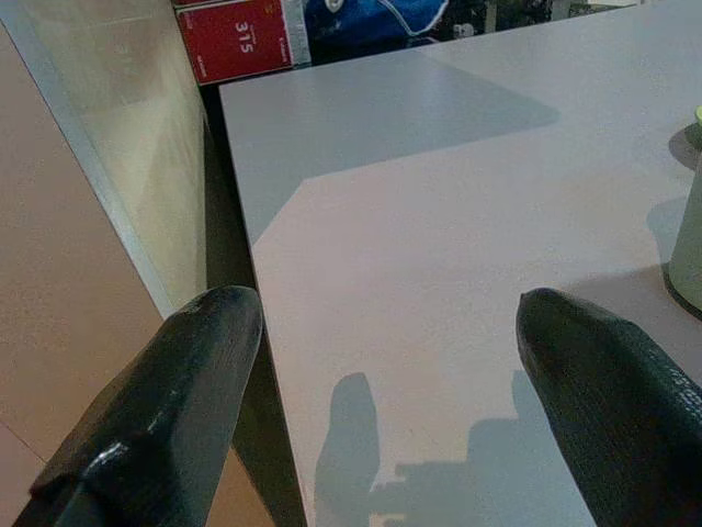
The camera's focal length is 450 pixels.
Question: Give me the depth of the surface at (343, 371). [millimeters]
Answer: 208 millimeters

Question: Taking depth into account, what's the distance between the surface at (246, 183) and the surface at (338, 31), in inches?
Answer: 20.6 inches

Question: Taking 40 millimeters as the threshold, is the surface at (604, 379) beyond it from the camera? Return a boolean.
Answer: True

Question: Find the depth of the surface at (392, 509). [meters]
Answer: 0.158 meters

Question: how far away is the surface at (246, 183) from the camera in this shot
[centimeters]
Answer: 38.1 centimeters

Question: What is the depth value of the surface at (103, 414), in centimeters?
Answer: 6.0 centimeters

